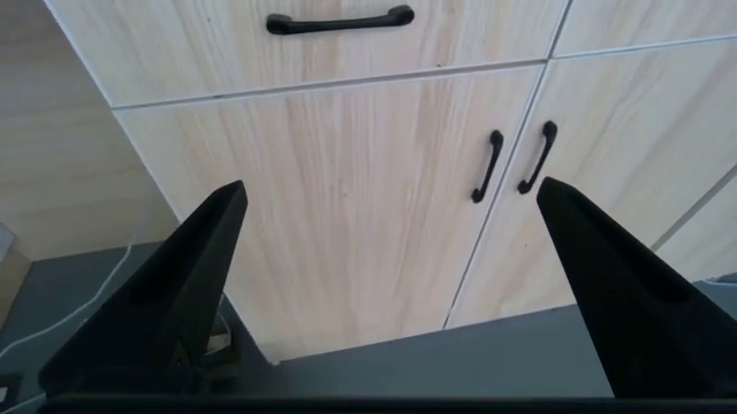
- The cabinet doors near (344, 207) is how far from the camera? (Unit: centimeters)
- About 54.4 centimeters.
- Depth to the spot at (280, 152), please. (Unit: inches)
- About 17.3 inches.
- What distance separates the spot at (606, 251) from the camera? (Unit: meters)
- About 0.090 meters.
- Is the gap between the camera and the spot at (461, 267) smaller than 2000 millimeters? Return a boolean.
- True
